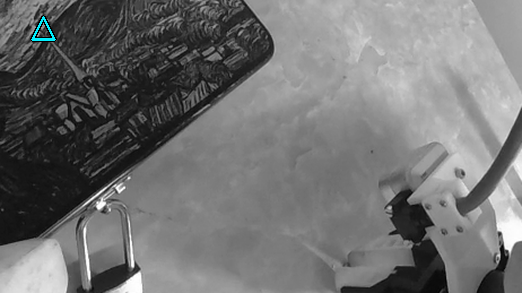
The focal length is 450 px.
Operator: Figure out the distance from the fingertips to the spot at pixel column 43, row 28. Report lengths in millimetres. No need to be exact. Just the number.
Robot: 141
